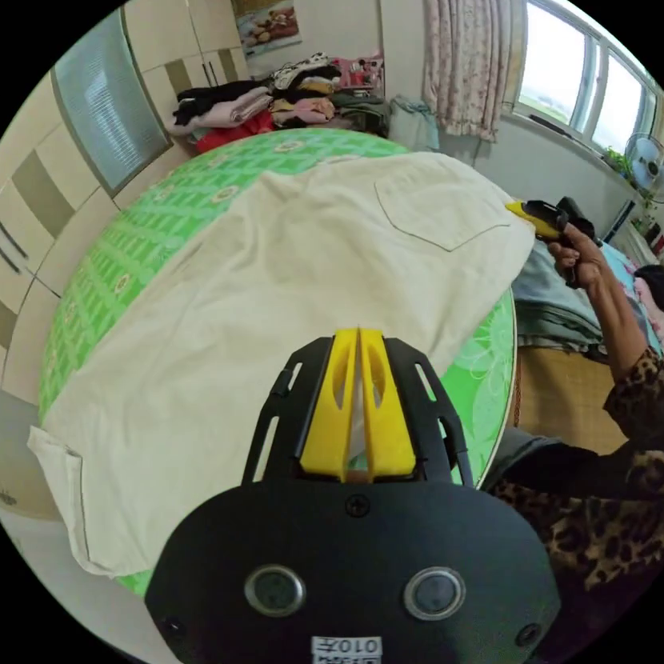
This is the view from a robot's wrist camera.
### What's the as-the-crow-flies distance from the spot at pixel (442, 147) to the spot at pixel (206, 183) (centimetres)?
~196.0 cm

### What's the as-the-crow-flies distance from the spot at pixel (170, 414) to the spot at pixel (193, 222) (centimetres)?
~39.1 cm

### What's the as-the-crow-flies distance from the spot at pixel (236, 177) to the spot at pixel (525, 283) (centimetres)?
~83.5 cm

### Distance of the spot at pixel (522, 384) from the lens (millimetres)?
Looks like 516 mm.

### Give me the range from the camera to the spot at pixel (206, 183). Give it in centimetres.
About 48.7 cm.

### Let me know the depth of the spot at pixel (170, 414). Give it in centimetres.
I'd say 21.0 cm.

